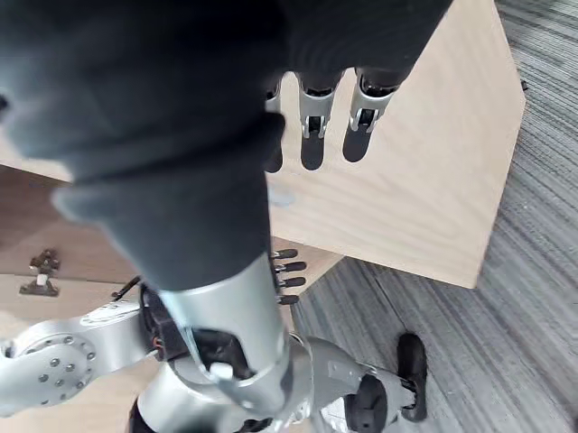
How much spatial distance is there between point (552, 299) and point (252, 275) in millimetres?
694

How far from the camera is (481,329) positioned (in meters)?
0.597

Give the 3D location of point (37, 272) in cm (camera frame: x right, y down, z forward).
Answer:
(-50.0, 9.5, 56.3)

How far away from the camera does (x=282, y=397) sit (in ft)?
0.578

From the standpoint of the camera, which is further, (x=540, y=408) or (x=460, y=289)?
(x=460, y=289)

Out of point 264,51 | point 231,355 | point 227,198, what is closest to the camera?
point 264,51

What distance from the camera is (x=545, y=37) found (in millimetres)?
652

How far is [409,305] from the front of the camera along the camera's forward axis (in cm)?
72.0

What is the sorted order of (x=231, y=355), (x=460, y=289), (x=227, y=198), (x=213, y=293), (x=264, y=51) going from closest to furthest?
(x=264, y=51)
(x=227, y=198)
(x=213, y=293)
(x=231, y=355)
(x=460, y=289)

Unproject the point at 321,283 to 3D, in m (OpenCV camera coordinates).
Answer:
(0.138, 0.196, 0.942)

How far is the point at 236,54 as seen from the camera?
0.046m

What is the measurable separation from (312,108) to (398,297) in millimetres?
729

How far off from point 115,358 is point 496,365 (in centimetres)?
69.3

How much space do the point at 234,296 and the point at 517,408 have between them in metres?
0.708

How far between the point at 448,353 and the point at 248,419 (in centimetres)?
55.6

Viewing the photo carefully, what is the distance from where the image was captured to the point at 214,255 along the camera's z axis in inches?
3.72

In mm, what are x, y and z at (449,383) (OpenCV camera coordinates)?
(378, 353, 614)

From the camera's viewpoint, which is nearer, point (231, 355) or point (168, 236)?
point (168, 236)

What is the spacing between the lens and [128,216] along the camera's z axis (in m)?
0.073

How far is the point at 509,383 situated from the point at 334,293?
0.462m

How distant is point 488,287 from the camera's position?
60.9cm

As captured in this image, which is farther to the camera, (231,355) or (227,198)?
(231,355)

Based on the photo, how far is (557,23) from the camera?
638 mm
